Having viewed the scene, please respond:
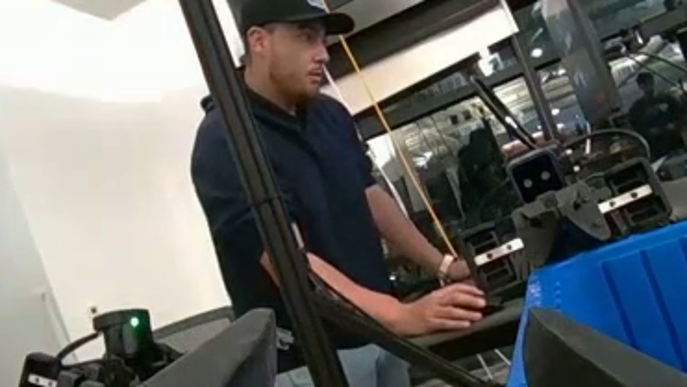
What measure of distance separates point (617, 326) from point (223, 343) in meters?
0.502

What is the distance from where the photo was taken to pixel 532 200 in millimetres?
586

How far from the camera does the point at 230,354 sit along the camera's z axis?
8.4cm

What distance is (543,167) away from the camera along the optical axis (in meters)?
0.584

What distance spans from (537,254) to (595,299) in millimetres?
62

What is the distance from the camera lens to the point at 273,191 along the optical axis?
794 millimetres

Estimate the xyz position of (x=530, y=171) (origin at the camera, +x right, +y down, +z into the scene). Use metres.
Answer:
(0.183, -0.021, 0.593)

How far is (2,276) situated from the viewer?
2.759 m

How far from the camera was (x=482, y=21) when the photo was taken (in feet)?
13.033

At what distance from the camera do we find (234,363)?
0.080 meters

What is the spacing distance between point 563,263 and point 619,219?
0.072 metres

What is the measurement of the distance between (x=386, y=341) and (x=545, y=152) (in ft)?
1.057

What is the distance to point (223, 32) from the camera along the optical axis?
0.816m

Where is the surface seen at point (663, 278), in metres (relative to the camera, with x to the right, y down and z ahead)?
(0.269, 0.072, 0.498)

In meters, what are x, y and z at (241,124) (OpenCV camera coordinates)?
(-0.133, -0.088, 0.797)

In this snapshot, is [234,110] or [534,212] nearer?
[534,212]

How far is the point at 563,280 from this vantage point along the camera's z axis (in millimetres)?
504

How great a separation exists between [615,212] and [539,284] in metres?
0.141

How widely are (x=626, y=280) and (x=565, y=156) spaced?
136 mm
